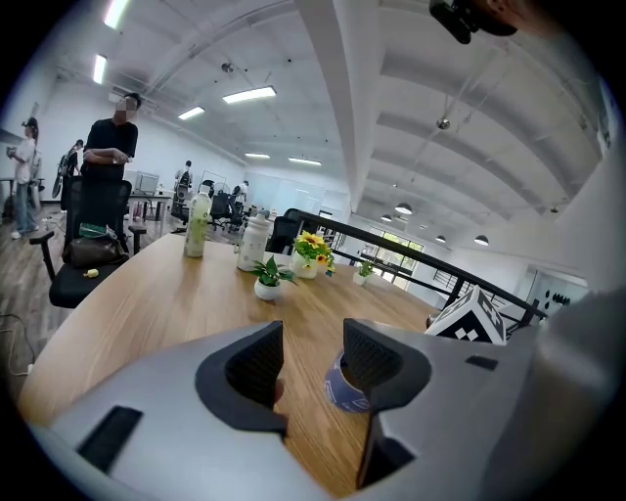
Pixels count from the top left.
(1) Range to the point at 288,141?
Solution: About 4.314 m.
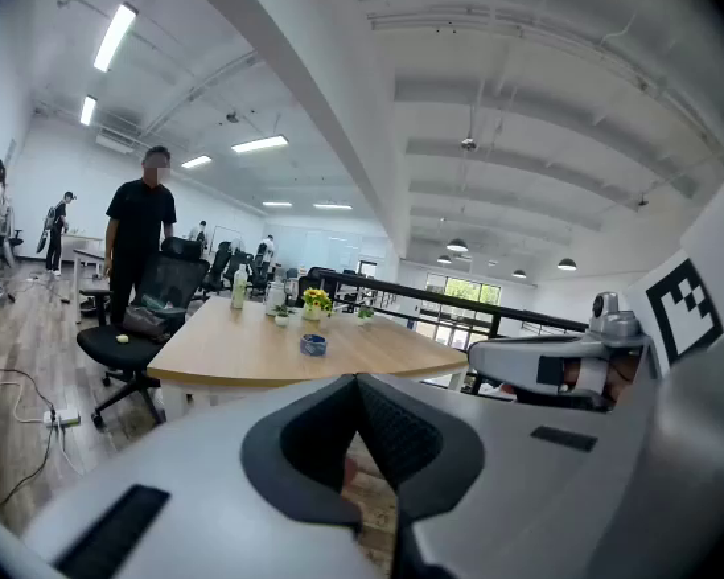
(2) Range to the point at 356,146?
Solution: About 1.588 m.
